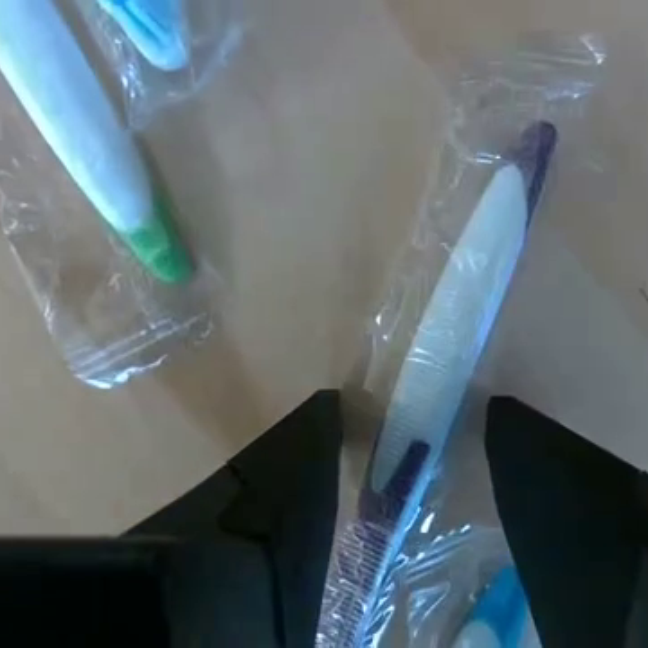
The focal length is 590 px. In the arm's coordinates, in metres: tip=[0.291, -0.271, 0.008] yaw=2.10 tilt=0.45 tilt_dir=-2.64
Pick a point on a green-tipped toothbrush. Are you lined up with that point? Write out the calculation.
Green-tipped toothbrush: pixel (69, 134)
Going straight down, the gripper lands at: (415, 430)
Offset right in the picture ≈ -0.059 m
Offset up in the picture ≈ 0.050 m
Picture right, in the arm's axes = (cos(yaw), sin(yaw)) = (cos(2.10), sin(2.10)) = (-0.505, 0.863)
Picture up, in the arm's axes = (-sin(yaw), cos(yaw)) = (-0.863, -0.505)
Move = offset right · picture right + offset up · picture up = -0.059 · (-0.505, 0.863) + 0.050 · (-0.863, -0.505) = (-0.013, -0.076) m
Target = tip + move = (0.291, -0.271) + (-0.013, -0.076) = (0.278, -0.347) m
Distance to move = √((-0.013)² + (-0.076)²) = 0.077 m
Lined up (within 0.02 m)? 0.077 ≥ 0.02, so no
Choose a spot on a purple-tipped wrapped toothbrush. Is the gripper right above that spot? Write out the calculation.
Purple-tipped wrapped toothbrush: pixel (452, 342)
Going straight down, the gripper lands at: (415, 430)
Offset right in the picture ≈ 0.006 m
Offset up in the picture ≈ 0.016 m
Picture right, in the arm's axes = (cos(yaw), sin(yaw)) = (cos(2.10), sin(2.10)) = (-0.505, 0.863)
Picture up, in the arm's axes = (-sin(yaw), cos(yaw)) = (-0.863, -0.505)
Move = offset right · picture right + offset up · picture up = 0.006 · (-0.505, 0.863) + 0.016 · (-0.863, -0.505) = (-0.017, -0.003) m
Target = tip + move = (0.291, -0.271) + (-0.017, -0.003) = (0.274, -0.274) m
Distance to move = √((-0.017)² + (-0.003)²) = 0.017 m
Lined up (within 0.02 m)? 0.017 < 0.02, so yes
